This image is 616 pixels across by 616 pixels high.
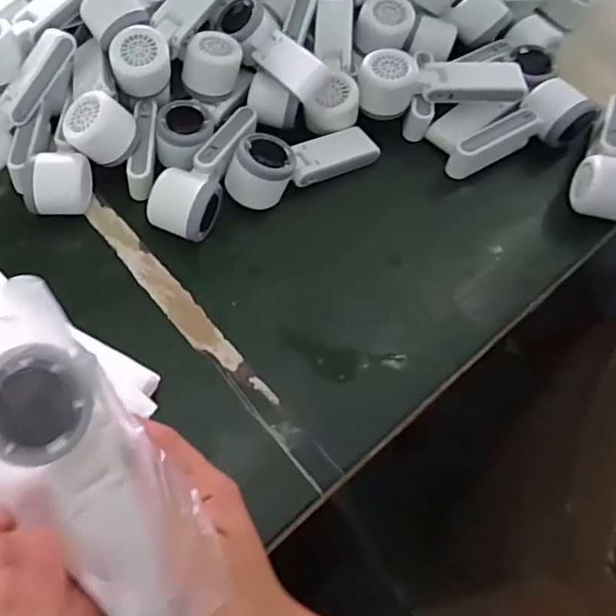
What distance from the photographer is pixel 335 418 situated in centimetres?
49.5

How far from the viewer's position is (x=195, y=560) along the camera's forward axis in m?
0.30

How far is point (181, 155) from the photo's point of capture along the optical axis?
0.55 metres

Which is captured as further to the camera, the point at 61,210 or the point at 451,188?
the point at 451,188

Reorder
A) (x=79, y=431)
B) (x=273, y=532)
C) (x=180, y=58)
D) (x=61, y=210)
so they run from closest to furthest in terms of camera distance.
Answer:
(x=79, y=431) < (x=273, y=532) < (x=61, y=210) < (x=180, y=58)

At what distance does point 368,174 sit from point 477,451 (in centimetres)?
66.3

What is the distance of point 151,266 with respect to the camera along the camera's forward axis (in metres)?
0.53

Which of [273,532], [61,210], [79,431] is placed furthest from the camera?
[61,210]

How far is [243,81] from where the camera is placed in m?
0.61

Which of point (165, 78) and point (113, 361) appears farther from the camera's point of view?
point (165, 78)

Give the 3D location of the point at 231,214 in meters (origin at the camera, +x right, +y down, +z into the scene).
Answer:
(-0.077, -0.093, 0.572)

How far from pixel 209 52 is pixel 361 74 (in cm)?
16.2

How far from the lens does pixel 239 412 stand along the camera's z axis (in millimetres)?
482

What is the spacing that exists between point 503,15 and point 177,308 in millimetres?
504

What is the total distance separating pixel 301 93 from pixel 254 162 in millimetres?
82

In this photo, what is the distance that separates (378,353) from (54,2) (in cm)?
47.3

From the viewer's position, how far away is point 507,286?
0.58m

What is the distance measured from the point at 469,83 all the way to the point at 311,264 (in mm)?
268

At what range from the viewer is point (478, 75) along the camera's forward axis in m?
0.63

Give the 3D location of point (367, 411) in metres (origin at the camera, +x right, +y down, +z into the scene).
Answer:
(0.041, 0.077, 0.500)

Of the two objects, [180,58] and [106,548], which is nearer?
[106,548]

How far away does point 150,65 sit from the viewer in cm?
52.2

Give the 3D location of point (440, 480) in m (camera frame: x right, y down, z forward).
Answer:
(0.217, 0.290, 1.163)
